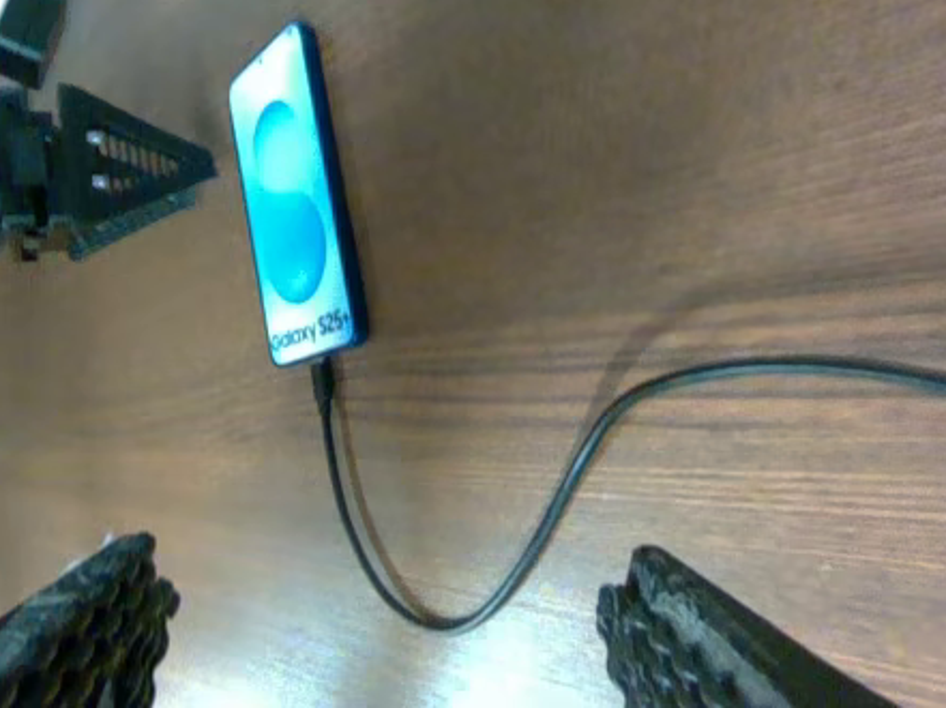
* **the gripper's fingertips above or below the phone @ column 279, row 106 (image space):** below
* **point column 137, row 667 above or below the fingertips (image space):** below
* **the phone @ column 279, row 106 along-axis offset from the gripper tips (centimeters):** 28.8
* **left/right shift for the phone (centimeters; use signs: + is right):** -5.9
